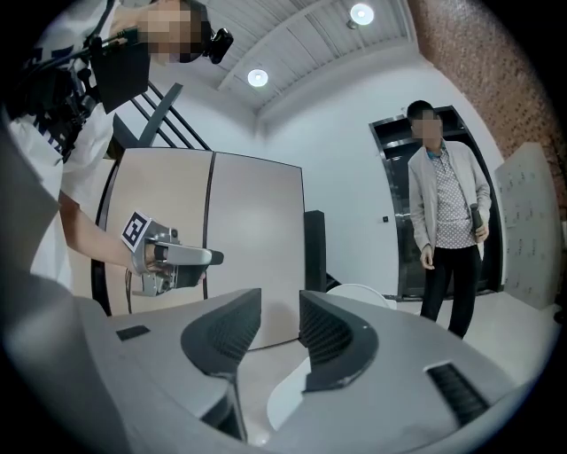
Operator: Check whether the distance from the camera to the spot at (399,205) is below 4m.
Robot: Yes.
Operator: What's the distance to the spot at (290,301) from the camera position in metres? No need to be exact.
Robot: 1.1
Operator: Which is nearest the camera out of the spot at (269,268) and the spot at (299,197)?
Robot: spot at (269,268)
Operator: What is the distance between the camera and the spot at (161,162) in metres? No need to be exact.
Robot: 0.9
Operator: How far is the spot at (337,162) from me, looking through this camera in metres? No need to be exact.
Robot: 2.5
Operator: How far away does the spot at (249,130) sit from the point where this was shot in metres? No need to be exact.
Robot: 3.8
